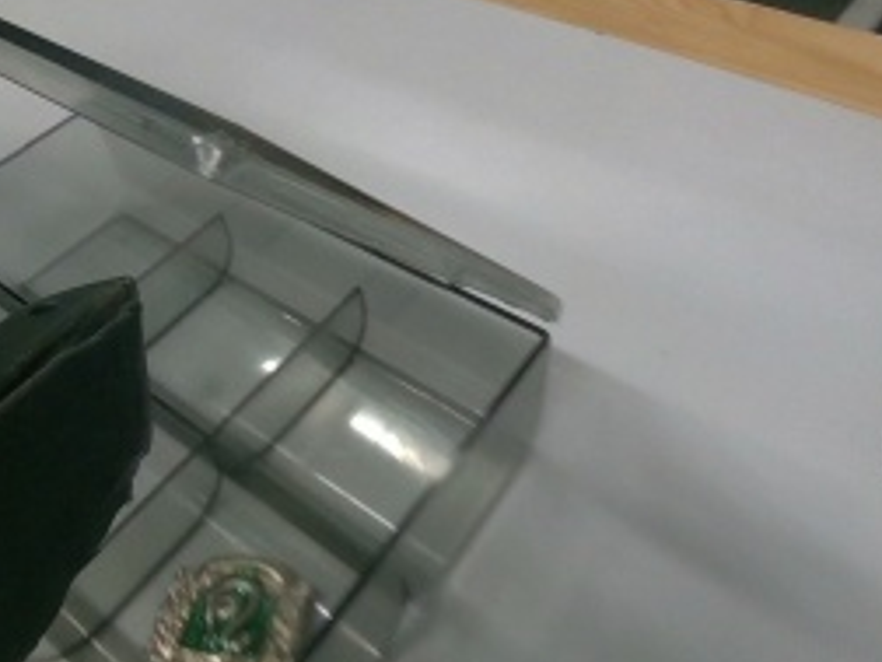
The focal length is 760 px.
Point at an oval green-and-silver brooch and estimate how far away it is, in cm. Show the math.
Position in the image: (236, 607)
Edges: (159, 621), (309, 621)
Apparent span = 309 - 159 = 150 px
Physical span ~ 3.4 cm
Depth = focal length * physical span / apparent span = 760 * 3.4 / 150 = 17.2 cm
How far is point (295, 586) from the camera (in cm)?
18.4
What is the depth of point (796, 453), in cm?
20.3
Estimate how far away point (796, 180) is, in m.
0.27
